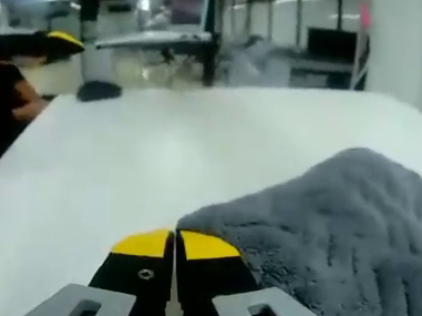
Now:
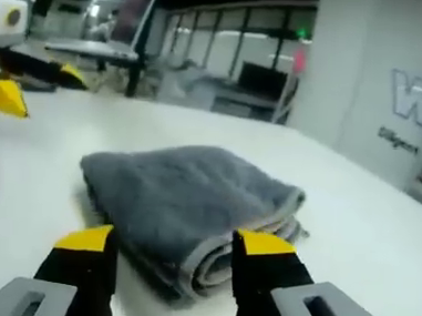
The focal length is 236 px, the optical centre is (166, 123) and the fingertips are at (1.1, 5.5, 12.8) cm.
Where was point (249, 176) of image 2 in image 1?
[414, 190]
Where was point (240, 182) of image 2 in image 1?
[407, 202]
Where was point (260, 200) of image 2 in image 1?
out of view
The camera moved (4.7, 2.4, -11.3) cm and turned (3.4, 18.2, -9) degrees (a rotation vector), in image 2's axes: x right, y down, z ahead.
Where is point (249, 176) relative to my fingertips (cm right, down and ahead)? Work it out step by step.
Same point in image 1: (414, 190)
Lens distortion: too large to triangulate
Depth: about 26.4 cm
Right of the camera: about 9.9 cm
Down from the camera: about 6.4 cm
From the fingertips = (right, down, depth) - fingertips = (9.9, 6.4, 26.4) - (1.1, 5.5, 12.8) = (8.8, 0.9, 13.6) cm
Between the fingers? no
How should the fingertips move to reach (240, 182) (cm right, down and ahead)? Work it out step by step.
Same point in image 1: (407, 202)
Lens distortion: too large to triangulate
Depth: about 25.8 cm
Right of the camera: about 8.6 cm
Down from the camera: about 6.9 cm
From the fingertips = (right, down, depth) - fingertips = (8.6, 6.9, 25.8) - (1.1, 5.5, 12.8) = (7.5, 1.4, 13.0) cm
Between the fingers? no
